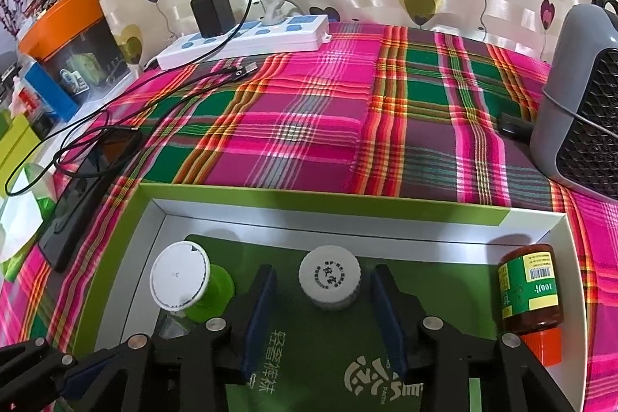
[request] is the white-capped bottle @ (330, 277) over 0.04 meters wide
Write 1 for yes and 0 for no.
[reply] 0
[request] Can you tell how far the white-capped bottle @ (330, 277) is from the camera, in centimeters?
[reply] around 11.2 centimeters
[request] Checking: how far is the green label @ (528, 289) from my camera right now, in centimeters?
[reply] around 8.6 centimeters
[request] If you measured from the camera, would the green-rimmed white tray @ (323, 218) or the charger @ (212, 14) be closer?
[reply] the green-rimmed white tray
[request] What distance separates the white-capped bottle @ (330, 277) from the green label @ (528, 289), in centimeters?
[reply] around 8.8 centimeters
